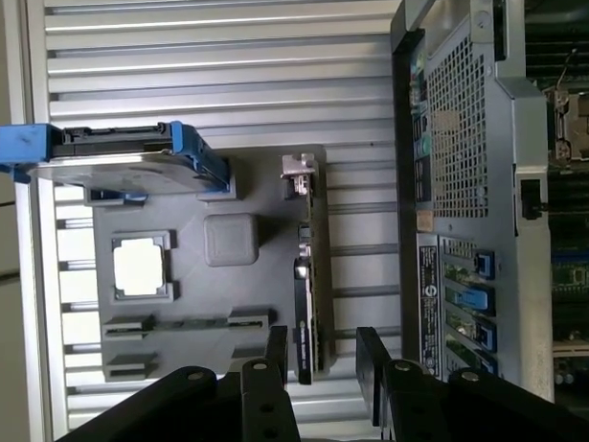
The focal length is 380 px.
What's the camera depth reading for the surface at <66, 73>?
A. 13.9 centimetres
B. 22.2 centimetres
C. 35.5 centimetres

C

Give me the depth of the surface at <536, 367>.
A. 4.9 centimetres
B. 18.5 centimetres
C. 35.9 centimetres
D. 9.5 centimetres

B

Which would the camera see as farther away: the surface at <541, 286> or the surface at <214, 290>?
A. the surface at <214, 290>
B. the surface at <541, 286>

A

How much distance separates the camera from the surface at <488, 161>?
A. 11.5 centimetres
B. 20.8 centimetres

B

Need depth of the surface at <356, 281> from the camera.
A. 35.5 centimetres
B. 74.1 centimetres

A

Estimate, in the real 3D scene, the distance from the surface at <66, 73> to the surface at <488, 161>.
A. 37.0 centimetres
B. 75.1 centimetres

A

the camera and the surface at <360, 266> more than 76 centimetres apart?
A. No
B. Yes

A

